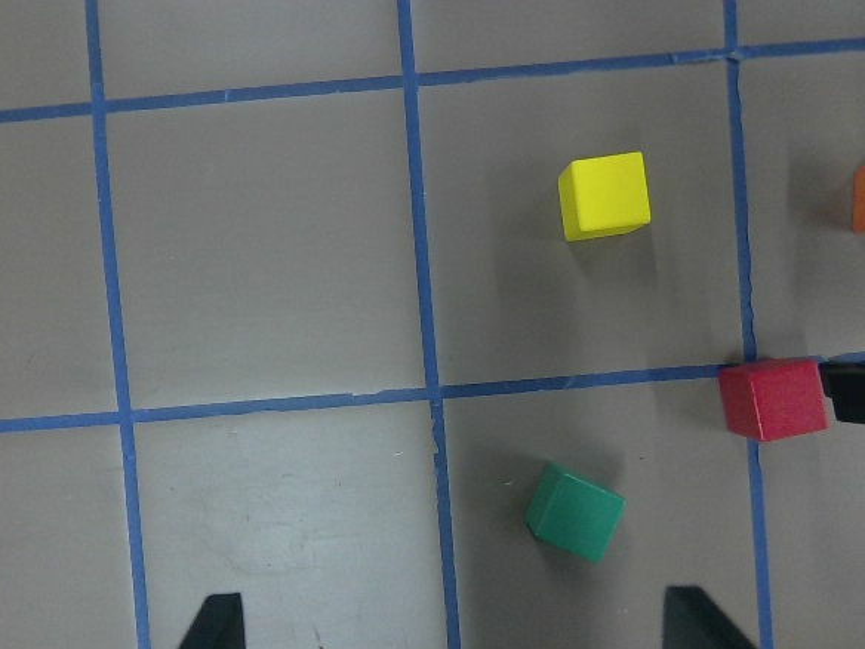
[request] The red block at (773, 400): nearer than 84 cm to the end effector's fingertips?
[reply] yes
